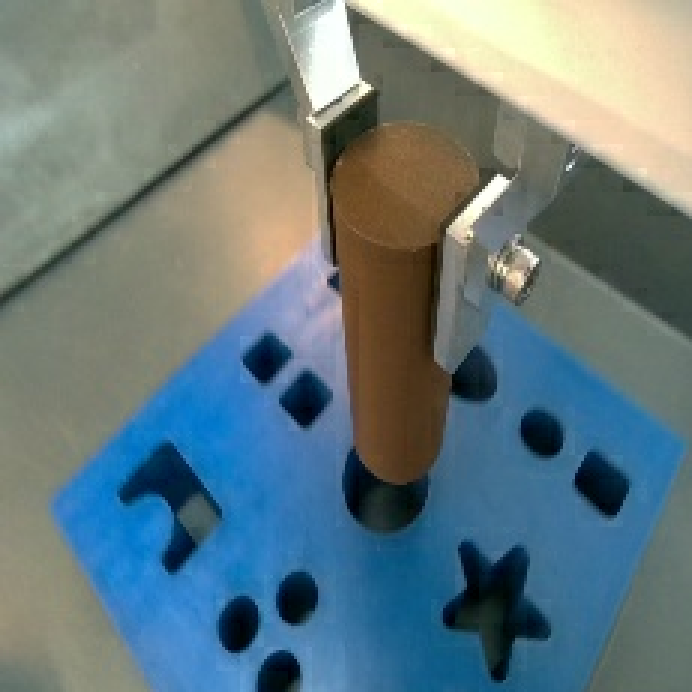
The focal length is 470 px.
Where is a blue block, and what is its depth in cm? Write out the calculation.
Location: (217, 534)
Opposite edges: (117, 437), (604, 641)
Size in the image = sqrt((604 - 117)^2 + (641 - 437)^2) = 528 px
Actual size ≈ 24.2 cm
Distance = focal length * actual size / size in the image = 470 * 24.2 / 528 = 21.5 cm
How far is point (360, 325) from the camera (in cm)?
13.5
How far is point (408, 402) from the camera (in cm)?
15.0
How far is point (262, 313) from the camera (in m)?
0.28
